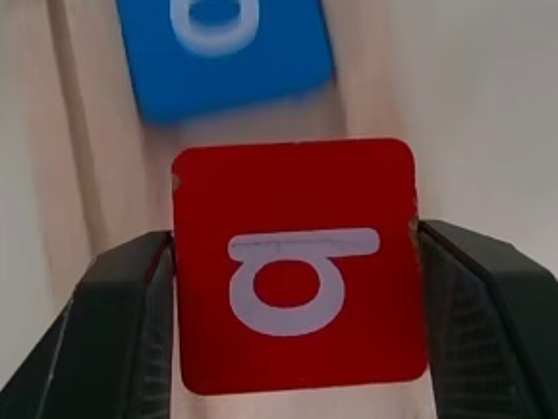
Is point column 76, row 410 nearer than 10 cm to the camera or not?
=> yep
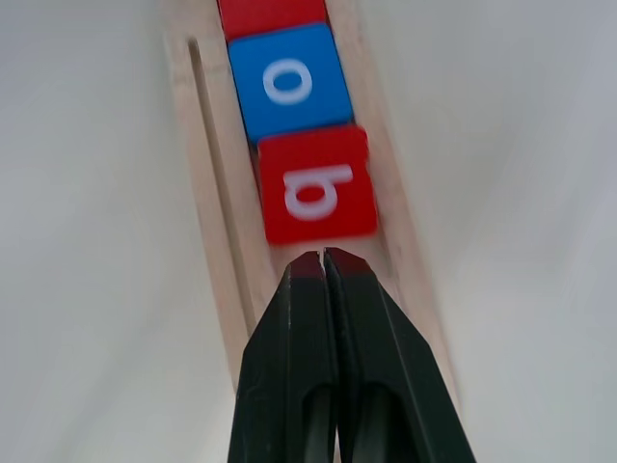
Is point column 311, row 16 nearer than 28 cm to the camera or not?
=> yep
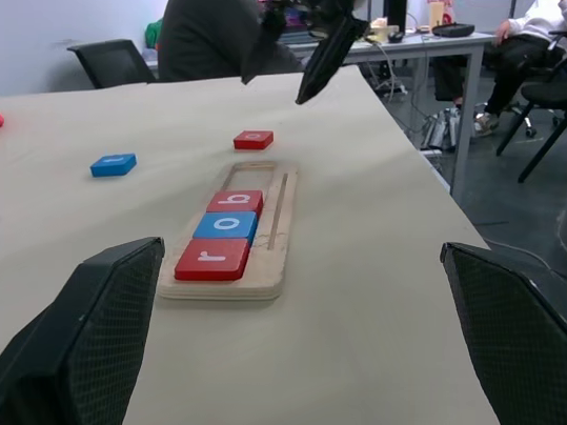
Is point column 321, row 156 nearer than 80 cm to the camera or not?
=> yep
